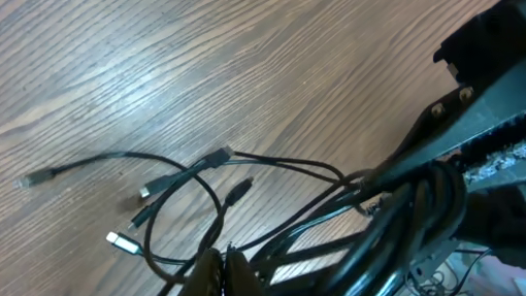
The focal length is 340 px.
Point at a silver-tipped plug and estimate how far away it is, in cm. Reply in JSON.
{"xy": [120, 241], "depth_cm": 34.4}
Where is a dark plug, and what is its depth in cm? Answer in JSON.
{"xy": [32, 179], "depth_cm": 32.1}
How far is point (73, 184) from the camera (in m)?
0.33
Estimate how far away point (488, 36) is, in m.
0.14
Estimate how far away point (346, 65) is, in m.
0.42
